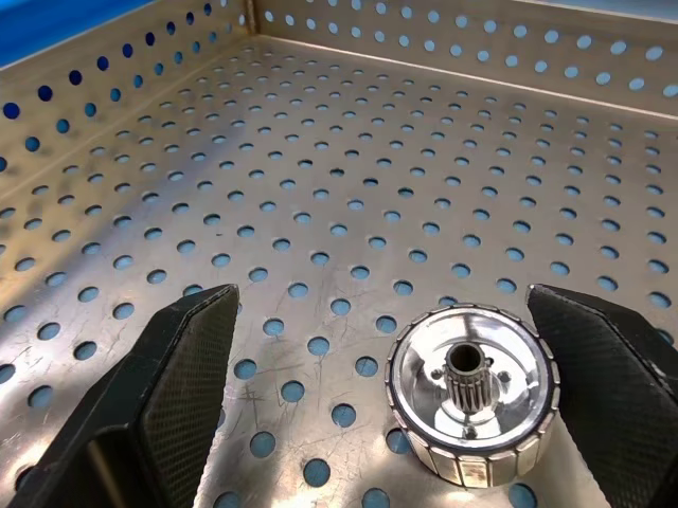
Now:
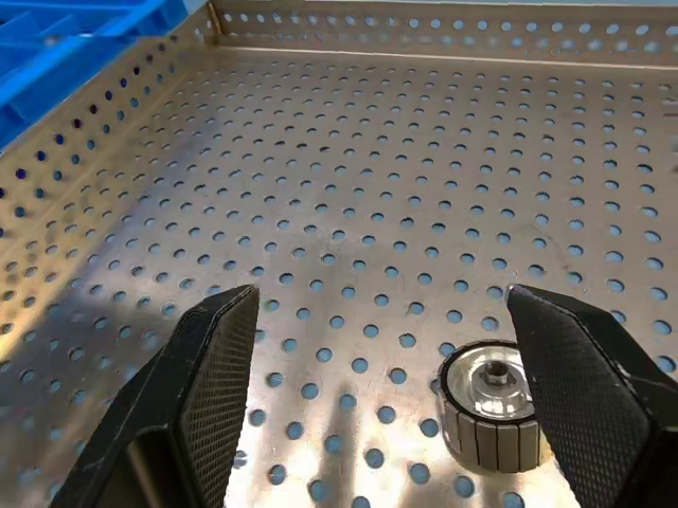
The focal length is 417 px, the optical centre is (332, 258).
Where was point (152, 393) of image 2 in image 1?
on the gripper
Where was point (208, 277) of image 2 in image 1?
hidden
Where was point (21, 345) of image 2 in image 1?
out of view
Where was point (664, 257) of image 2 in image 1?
out of view
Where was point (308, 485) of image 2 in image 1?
out of view
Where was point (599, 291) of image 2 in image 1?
out of view
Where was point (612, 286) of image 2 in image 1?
out of view
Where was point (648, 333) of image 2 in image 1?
out of view
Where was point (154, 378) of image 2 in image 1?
on the gripper
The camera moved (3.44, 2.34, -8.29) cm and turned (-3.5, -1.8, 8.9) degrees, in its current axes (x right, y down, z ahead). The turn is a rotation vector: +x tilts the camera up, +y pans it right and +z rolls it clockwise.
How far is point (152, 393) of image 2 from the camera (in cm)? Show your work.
In image 1: it moves with the camera, so can't triangulate
Depth by eye ≈ 6.3 cm
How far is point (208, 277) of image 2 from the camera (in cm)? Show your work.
In image 1: hidden, so can't triangulate
Depth by eye ≈ 20.5 cm
